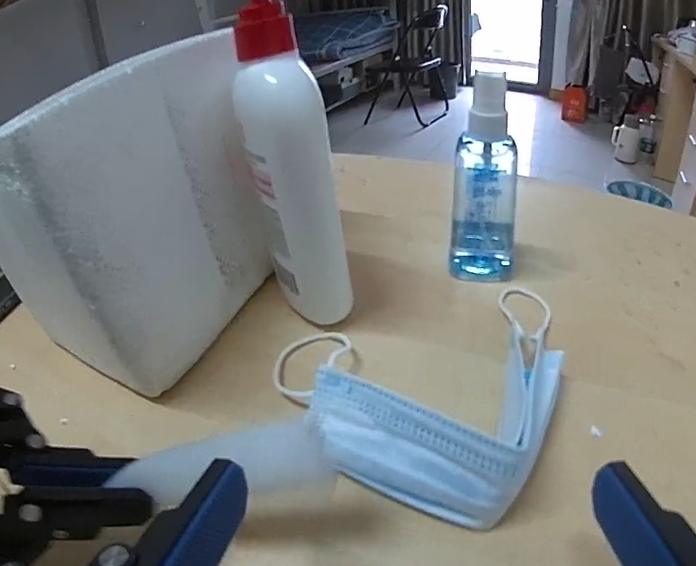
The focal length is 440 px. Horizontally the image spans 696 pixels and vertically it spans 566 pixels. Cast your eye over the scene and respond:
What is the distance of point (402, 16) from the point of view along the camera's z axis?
291.0 centimetres

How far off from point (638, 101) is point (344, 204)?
255.5 centimetres

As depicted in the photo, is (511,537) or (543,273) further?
(543,273)

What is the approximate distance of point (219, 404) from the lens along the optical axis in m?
0.205

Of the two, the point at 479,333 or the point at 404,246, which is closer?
the point at 479,333

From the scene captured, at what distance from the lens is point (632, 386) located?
6.85 inches

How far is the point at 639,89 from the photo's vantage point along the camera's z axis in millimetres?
1943

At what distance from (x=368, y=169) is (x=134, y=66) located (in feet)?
0.854

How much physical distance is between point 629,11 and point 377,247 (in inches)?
122.55

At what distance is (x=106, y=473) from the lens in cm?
13.2

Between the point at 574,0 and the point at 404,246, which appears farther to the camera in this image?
the point at 574,0

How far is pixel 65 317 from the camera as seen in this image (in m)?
0.200

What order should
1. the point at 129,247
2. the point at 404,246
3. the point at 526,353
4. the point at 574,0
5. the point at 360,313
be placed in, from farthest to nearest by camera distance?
the point at 574,0 → the point at 404,246 → the point at 360,313 → the point at 526,353 → the point at 129,247

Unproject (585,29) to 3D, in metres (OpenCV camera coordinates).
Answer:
(1.519, -1.833, 2.340)

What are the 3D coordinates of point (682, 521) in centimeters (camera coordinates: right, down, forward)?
(6.7, 4.7, 6.0)

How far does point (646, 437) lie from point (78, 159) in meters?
0.264

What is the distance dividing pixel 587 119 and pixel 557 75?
57.6 cm

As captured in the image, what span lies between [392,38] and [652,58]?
1.840 metres

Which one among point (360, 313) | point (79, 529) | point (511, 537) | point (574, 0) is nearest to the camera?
point (79, 529)

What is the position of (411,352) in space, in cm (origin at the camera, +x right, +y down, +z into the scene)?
(3.1, 3.4, 21.3)

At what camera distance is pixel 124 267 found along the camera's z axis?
17.5 cm

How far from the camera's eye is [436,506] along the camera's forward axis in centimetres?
14.1

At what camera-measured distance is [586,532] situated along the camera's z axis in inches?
5.00
